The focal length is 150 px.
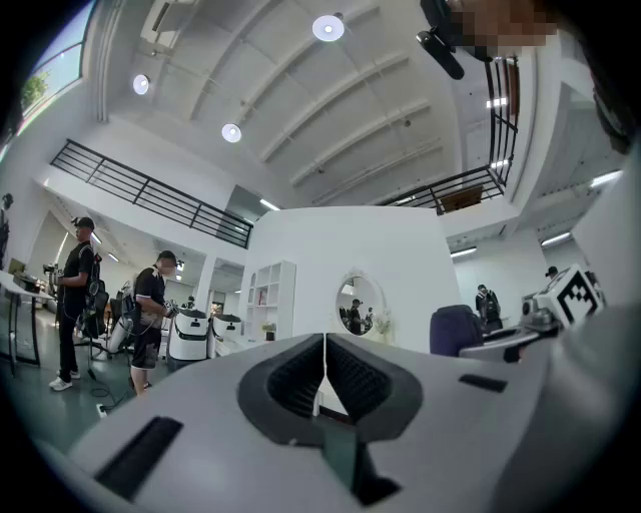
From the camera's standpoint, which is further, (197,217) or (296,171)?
(296,171)

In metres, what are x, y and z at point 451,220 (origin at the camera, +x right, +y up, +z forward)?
(1.551, 0.433, 1.471)

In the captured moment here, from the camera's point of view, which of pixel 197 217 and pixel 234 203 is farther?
pixel 234 203

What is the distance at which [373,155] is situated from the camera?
4.73 meters

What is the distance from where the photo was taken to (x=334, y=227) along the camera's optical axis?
6.767ft

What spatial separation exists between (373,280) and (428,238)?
0.66m

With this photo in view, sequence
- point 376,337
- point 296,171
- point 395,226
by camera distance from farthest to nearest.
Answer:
point 296,171 → point 395,226 → point 376,337

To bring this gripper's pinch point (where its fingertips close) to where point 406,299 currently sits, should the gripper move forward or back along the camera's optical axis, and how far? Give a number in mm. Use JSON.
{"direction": "forward", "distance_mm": 1099}

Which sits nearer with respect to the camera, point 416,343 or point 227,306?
point 416,343

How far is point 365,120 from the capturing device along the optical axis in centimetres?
371.8

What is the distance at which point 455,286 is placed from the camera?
0.98 metres

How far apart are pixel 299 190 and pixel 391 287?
6078mm

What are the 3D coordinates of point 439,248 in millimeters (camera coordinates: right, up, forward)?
(1035, 69, 1145)

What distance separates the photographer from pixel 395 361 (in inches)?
2.31

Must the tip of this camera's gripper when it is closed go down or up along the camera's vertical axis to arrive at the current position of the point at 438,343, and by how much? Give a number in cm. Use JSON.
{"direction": "down", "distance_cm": 5.6}

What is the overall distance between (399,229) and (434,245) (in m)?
0.39

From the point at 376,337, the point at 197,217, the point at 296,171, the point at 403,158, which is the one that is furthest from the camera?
the point at 296,171

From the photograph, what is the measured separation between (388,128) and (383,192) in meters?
2.76

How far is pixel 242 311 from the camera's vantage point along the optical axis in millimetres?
3027

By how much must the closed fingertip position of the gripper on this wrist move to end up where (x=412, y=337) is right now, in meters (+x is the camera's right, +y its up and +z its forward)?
(0.741, -0.619, 0.956)

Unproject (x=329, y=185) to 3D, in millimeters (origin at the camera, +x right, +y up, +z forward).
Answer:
(280, 2990, 6004)

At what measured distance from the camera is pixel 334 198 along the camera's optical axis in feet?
21.21

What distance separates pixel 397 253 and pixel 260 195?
498.9 cm

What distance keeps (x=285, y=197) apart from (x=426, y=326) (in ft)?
19.43

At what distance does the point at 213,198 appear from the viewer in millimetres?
3611

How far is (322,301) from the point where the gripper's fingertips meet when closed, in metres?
1.75

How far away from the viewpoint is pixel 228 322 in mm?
2456
